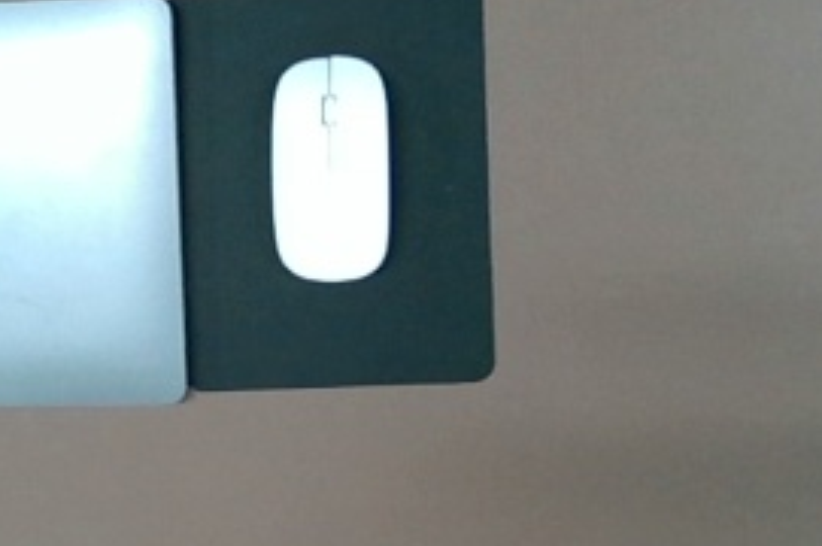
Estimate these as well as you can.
Input: Please work out how wide the mouse at pixel (x=332, y=101) is. Answer in millimeters. No need to be exact.
Output: Looks like 60 millimetres.
Input: How long would the mouse at pixel (x=332, y=101) be if I held it up to a ruler? Answer in millimeters. No need to be exact.
Output: Somewhere around 114 millimetres.
